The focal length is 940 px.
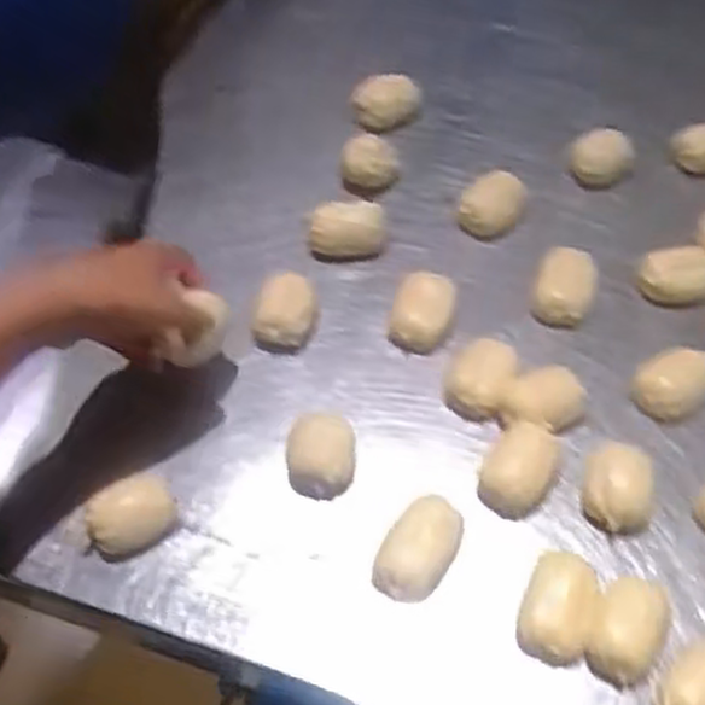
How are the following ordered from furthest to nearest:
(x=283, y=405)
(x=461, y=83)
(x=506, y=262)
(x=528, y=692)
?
(x=461, y=83)
(x=506, y=262)
(x=283, y=405)
(x=528, y=692)

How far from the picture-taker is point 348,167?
79.9 cm

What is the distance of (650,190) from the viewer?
78.6cm

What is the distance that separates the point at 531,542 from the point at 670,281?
0.235 m

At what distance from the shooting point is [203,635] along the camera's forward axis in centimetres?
56.4

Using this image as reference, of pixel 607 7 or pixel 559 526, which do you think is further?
pixel 607 7

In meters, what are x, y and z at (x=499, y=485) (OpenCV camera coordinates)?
(0.096, 0.087, 0.605)

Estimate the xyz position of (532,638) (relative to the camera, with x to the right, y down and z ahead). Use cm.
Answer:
(10.6, 16.9, 54.1)

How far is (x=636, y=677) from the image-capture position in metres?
0.519

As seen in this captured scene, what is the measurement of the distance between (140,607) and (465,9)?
0.675 m

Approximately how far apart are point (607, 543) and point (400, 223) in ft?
1.047

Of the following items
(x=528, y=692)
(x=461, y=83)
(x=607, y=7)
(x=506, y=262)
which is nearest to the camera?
(x=528, y=692)

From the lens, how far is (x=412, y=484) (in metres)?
0.616

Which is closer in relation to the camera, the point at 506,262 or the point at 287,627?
the point at 287,627

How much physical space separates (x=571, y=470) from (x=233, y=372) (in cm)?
24.7

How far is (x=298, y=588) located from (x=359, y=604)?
0.039 m

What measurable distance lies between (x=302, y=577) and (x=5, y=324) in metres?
0.241

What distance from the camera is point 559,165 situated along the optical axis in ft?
2.627

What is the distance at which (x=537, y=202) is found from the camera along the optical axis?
77.5 centimetres

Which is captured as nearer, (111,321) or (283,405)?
(111,321)

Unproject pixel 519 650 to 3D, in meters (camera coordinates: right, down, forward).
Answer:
(0.101, 0.181, 0.556)

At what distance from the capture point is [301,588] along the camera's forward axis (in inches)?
22.82

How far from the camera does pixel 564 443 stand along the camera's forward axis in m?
0.622
